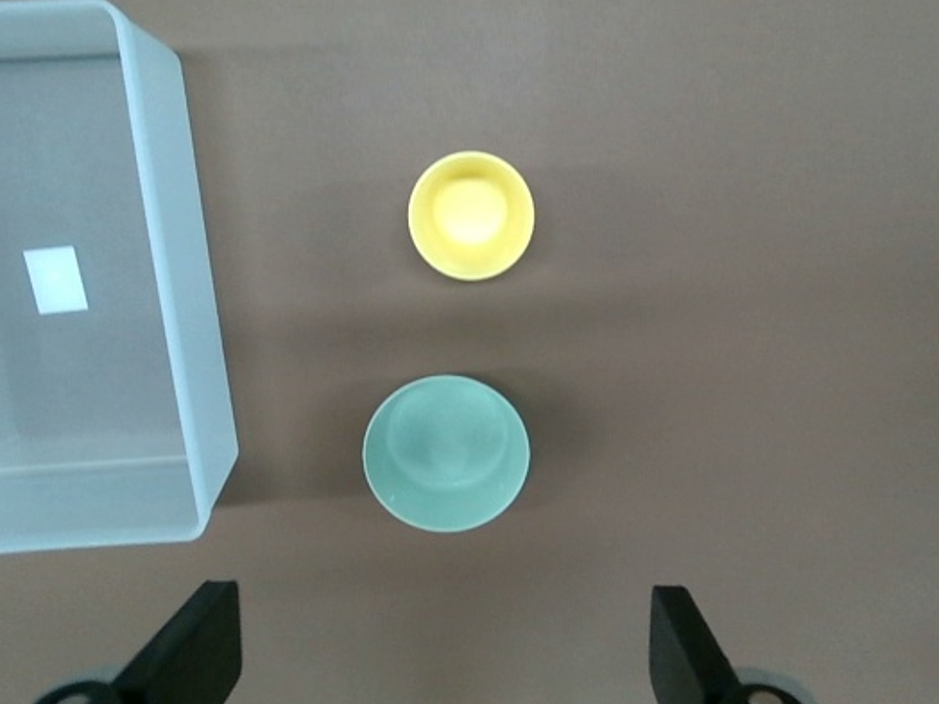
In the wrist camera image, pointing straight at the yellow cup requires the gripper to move up.
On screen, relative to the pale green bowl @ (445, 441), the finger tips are lower.
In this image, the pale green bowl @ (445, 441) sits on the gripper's left.
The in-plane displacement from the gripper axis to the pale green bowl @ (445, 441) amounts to 28 mm to the left and 56 mm down.
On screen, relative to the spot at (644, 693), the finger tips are higher.
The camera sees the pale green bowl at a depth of 546 mm.
